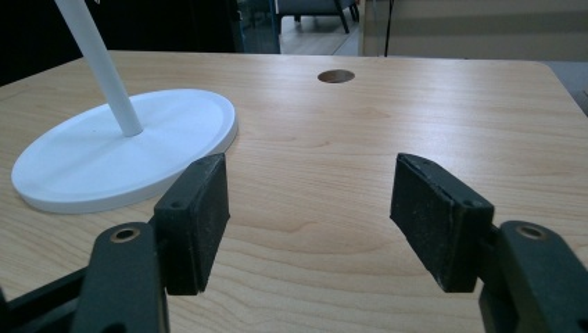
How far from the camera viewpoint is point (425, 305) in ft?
0.490

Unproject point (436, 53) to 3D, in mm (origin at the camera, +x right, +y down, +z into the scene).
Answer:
(654, -516, 1371)

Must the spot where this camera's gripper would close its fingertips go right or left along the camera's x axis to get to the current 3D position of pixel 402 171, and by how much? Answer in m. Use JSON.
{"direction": "right", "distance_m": 0.027}

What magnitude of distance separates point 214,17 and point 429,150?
1415mm

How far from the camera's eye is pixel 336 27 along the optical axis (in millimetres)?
3355

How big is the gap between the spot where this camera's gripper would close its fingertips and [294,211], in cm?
10.2

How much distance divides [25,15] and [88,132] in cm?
110.7

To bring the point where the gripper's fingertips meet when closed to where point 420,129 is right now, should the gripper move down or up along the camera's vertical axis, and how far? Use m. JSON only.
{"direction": "up", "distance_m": 0.041}

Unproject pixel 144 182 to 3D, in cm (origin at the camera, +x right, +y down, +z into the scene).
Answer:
(-11.6, 1.3, 23.6)

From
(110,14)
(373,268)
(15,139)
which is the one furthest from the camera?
(110,14)

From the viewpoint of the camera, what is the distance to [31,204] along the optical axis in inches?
9.48

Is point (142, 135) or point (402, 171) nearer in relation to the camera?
point (402, 171)

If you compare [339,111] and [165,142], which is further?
[339,111]

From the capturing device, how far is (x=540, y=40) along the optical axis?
3.963 feet

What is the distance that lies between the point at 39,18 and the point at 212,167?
1.413 m

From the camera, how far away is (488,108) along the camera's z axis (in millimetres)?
302

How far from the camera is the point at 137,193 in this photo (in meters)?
0.231

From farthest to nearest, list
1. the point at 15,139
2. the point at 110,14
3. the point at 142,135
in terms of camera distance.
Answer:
1. the point at 110,14
2. the point at 15,139
3. the point at 142,135

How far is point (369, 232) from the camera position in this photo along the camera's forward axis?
0.190 m

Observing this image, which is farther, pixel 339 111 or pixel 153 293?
pixel 339 111

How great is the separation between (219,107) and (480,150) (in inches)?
10.01

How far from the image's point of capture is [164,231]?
71mm

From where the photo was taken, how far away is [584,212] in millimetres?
187

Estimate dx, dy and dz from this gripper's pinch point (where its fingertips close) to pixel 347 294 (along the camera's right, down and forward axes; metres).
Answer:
(0.020, 0.061, 0.046)

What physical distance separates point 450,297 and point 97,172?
27.4 cm

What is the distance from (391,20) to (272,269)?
1.429 m

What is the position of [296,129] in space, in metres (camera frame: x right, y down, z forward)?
(0.003, -0.036, 0.302)
